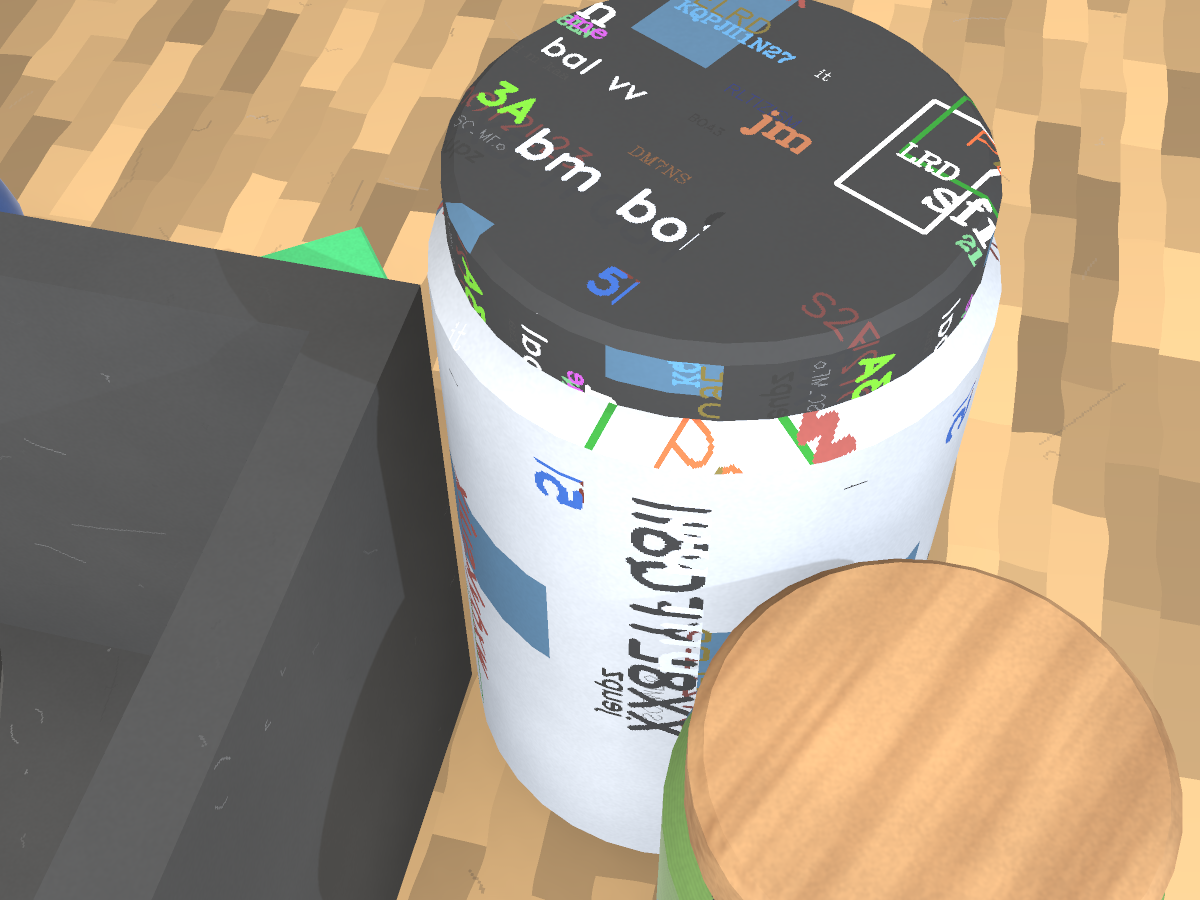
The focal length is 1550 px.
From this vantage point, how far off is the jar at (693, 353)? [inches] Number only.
7.7
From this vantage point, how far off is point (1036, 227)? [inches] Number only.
16.6
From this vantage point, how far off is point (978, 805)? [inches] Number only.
7.8
